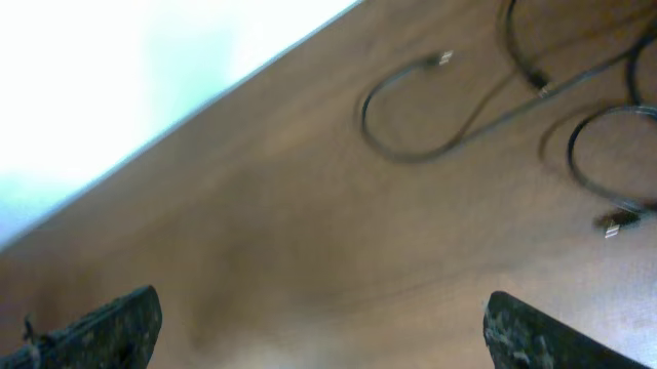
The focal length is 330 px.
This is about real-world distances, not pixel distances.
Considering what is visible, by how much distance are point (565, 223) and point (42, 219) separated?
102.3cm

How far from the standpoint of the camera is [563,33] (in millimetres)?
386

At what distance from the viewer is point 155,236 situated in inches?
24.77

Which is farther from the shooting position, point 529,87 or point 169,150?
point 169,150

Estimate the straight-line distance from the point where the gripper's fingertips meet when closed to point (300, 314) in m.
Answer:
0.43

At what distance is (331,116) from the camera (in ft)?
1.64

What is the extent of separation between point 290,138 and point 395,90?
0.18 meters

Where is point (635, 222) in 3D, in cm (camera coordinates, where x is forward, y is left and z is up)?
(34.5, -32.4, -4.1)

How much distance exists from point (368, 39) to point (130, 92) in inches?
14.40

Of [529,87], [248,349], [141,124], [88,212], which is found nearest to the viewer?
[529,87]

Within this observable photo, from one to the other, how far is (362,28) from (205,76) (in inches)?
10.06

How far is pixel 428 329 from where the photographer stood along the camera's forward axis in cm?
41.8

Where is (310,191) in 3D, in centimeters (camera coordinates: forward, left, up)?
(50.3, 2.3, -1.1)

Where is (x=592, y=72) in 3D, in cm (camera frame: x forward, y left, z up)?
(37.1, -30.1, 12.6)

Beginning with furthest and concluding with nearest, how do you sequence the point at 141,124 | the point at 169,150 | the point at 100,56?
the point at 169,150
the point at 141,124
the point at 100,56

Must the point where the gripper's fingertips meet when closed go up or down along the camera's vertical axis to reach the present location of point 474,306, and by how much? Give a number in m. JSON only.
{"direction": "down", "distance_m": 0.114}

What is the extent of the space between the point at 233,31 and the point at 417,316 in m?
0.46

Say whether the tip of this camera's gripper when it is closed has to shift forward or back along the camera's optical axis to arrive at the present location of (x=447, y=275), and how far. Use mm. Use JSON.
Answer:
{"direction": "forward", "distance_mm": 320}

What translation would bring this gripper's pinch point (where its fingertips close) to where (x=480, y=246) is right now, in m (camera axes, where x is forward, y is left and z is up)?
(0.308, -0.188, -0.041)

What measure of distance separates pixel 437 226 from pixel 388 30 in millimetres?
283

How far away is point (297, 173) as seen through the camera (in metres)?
0.52

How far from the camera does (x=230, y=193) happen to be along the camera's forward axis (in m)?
0.56

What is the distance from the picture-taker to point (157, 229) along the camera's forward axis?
0.63 m

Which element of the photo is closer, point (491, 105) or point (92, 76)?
point (491, 105)

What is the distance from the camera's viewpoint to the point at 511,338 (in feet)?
0.27

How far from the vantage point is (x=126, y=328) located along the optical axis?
0.08 m

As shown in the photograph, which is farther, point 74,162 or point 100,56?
point 74,162
